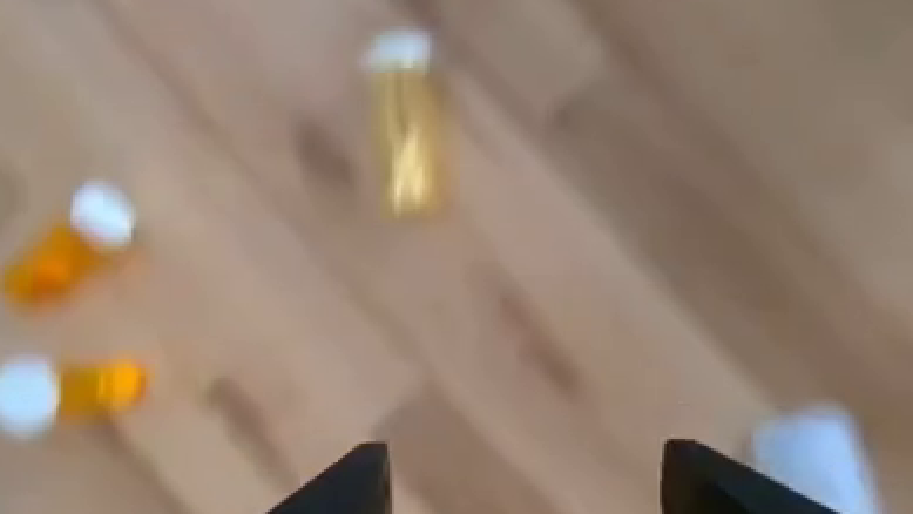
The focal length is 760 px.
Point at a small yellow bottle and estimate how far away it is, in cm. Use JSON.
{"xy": [407, 95], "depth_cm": 29.8}
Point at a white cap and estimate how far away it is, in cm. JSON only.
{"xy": [24, 383], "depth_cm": 28.8}
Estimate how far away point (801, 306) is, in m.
0.278
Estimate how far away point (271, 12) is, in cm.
32.0
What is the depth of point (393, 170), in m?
0.307
